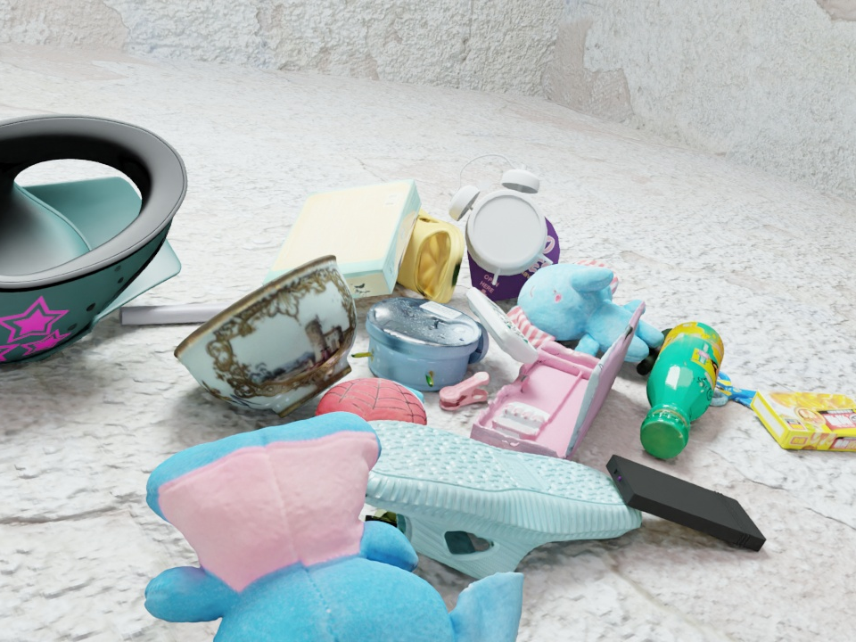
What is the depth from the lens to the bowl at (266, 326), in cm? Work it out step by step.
Opposite edges: (199, 383), (349, 287)
Physical size across the view ≈ 15.3 cm
Apparent size = sqrt((349 - 199)^2 + (383 - 287)^2) = 178 px
Focal length ≈ 820 px
Depth = focal length * physical size / apparent size = 820 * 15.3 / 178 = 70.5 cm
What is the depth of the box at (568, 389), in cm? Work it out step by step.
Opposite edges: (471, 436), (642, 304)
Physical size across the view ≈ 20.9 cm
Apparent size = sqrt((642 - 471)^2 + (436 - 304)^2) = 216 px
Depth = focal length * physical size / apparent size = 820 * 20.9 / 216 = 79.3 cm
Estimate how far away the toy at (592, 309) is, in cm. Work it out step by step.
Opposite edges: (538, 271), (660, 345)
Physical size across the view ≈ 16.8 cm
Apparent size = sqrt((660 - 538)^2 + (345 - 271)^2) = 143 px
Depth = focal length * physical size / apparent size = 820 * 16.8 / 143 = 96.3 cm
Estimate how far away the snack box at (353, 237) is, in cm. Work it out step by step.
Opposite edges: (265, 279), (414, 182)
Physical size across the view ≈ 20.9 cm
Apparent size = sqrt((414 - 265)^2 + (279 - 182)^2) = 178 px
Depth = focal length * physical size / apparent size = 820 * 20.9 / 178 = 96.3 cm
